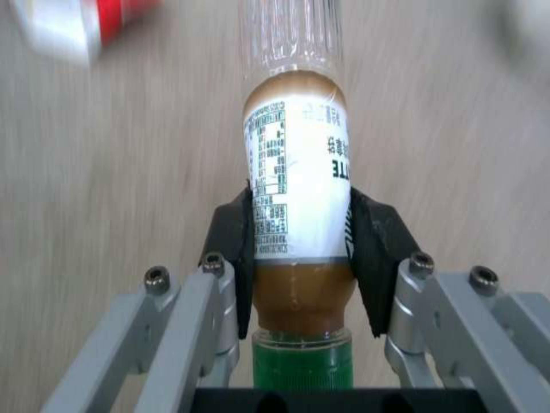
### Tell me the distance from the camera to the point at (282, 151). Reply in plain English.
From the viewpoint of this photo, the point at (282, 151) is 11.5 cm away.

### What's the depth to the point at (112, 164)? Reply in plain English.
The distance between the lens and the point at (112, 164) is 26.1 cm.

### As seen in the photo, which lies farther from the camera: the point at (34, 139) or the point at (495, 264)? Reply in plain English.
In this photo, of the point at (34, 139) and the point at (495, 264), the more distant one is the point at (495, 264).

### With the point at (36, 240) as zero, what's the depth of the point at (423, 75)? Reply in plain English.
The range offset of the point at (423, 75) beyond the point at (36, 240) is 13.5 cm.

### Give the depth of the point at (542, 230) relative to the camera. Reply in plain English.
The point at (542, 230) lies at roughly 33.0 cm from the camera.

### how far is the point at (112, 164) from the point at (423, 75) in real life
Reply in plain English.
The direct distance between the point at (423, 75) and the point at (112, 164) works out to 37.0 cm.

